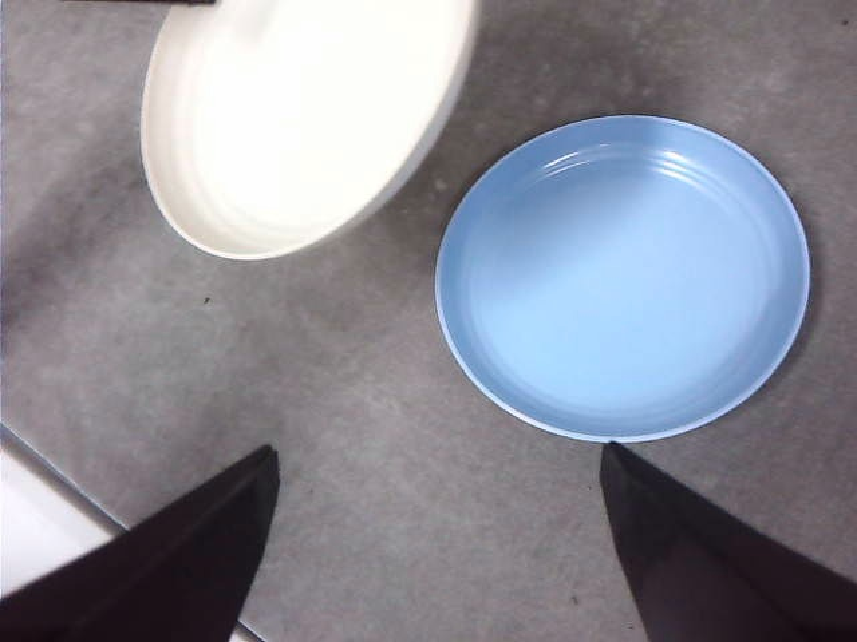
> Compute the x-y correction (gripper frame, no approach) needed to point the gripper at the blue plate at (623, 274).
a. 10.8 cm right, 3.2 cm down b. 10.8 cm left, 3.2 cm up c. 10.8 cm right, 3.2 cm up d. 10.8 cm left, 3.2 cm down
a.
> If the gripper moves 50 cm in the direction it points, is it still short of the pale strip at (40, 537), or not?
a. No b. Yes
a.
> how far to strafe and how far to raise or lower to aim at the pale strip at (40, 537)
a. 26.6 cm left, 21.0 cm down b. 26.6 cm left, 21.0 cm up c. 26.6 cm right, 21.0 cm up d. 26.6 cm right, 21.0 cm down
a.
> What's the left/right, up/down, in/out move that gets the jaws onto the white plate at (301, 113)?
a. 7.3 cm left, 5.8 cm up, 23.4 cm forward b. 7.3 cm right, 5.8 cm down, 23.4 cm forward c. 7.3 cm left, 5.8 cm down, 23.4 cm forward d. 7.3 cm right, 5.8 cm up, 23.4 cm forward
a.
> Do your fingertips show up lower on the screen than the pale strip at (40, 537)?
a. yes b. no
b.
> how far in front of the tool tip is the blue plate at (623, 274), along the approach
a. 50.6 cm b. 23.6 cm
b.
